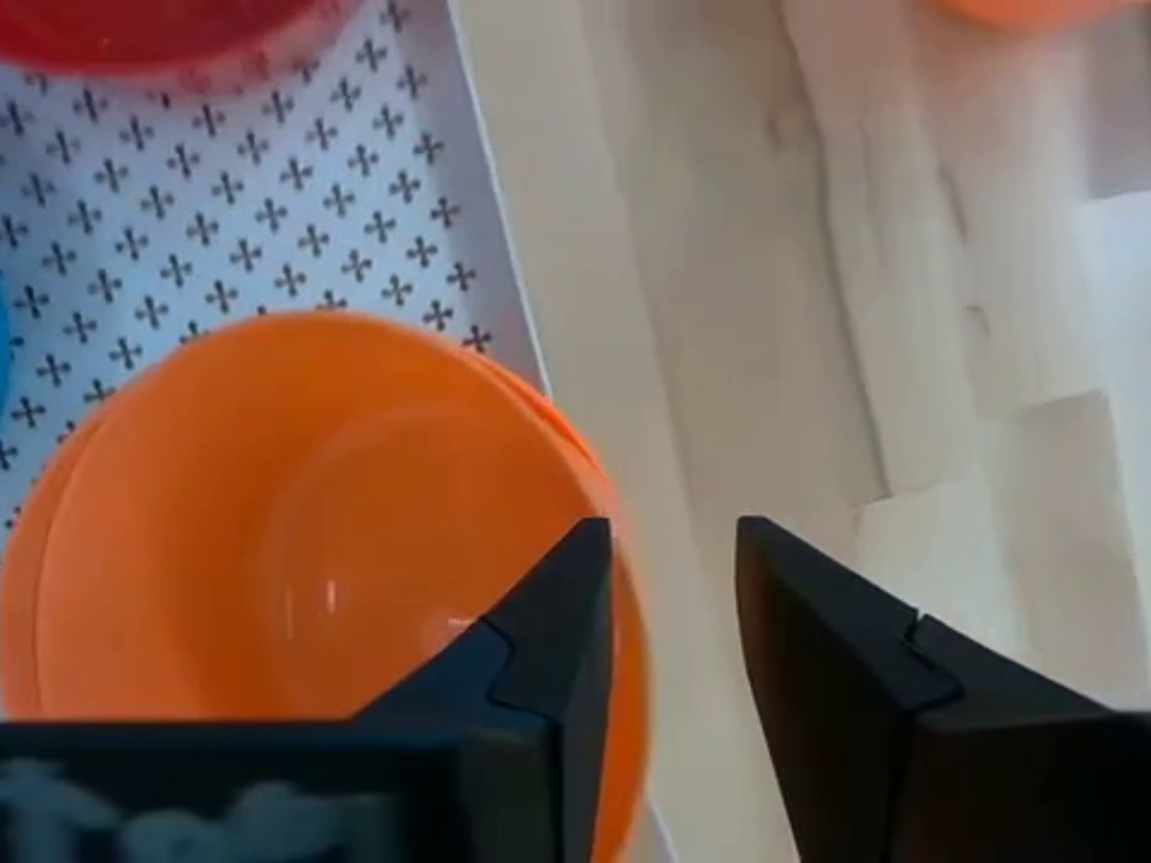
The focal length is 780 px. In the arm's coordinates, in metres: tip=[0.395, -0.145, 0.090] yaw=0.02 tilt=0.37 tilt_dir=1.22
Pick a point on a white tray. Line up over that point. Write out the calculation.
White tray: pixel (217, 219)
Going straight down, the gripper lands at: (606, 494)
Error right in the image ≈ -0.094 m
Error up in the image ≈ 0.067 m
Image right, in the arm's axes = (cos(yaw), sin(yaw)) = (cos(0.02), sin(0.02)) = (1.000, 0.020)
Image up, in the arm's axes = (-sin(yaw), cos(yaw)) = (-0.020, 1.000)
Move = error right * image right + error up * image up = -0.094 * (1.000, 0.020) + 0.067 * (-0.020, 1.000) = (-0.095, 0.065) m
Target = tip + move = (0.395, -0.145) + (-0.095, 0.065) = (0.300, -0.080) m
Length of the move = sqrt((-0.095)^2 + 0.065^2) = 0.115 m
Lined up before the move (within 0.02 m)? 0.115 >= 0.02, so no
